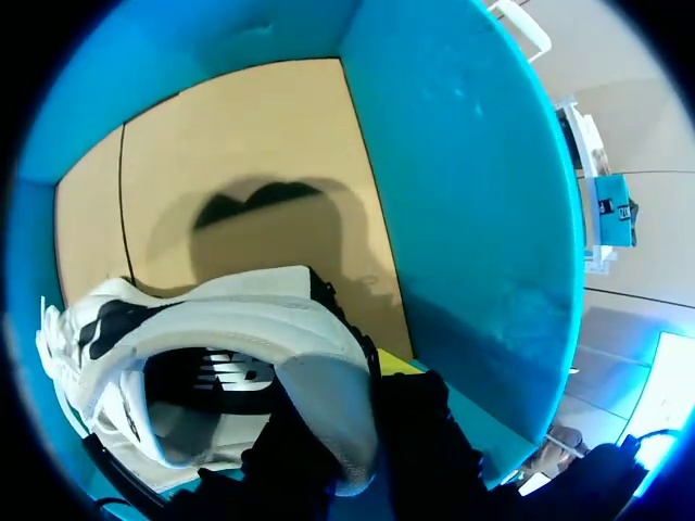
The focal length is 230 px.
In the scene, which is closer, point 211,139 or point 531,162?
point 531,162

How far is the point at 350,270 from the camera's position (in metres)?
0.165

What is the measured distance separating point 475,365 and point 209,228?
0.621ft

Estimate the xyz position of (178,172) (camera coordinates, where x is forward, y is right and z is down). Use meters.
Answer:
(0.116, -0.134, -0.070)

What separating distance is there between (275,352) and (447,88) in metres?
0.123

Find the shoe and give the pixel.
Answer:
[217,335]

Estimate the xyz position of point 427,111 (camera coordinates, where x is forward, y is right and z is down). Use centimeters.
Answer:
(8.9, 3.1, -7.5)

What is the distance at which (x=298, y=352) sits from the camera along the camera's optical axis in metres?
0.069

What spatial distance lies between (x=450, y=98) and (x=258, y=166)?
0.127 meters

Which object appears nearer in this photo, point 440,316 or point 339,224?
point 440,316

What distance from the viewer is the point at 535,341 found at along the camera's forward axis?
69 millimetres

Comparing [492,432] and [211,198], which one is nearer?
[492,432]

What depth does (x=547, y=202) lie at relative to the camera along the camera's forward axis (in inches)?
2.10

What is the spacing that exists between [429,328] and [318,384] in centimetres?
10.6

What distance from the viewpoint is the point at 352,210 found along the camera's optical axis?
0.528 feet

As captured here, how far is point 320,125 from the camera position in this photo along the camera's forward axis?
0.147 meters

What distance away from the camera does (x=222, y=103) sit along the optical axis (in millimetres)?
118

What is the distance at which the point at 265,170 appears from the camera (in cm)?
13.8
